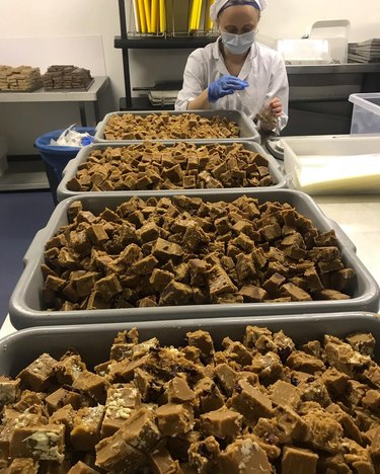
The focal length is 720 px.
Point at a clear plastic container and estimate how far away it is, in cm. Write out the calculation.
Location: (304, 51)
Endpoints: (277, 49), (329, 54)
Apparent size = sqrt((329 - 277)^2 + (54 - 49)^2) = 52 px
Physical size: about 22.4 cm
Depth = focal length * physical size / apparent size = 720 * 22.4 / 52 = 310.2 cm
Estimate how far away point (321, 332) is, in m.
1.291
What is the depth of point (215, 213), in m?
1.544
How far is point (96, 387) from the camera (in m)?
1.208
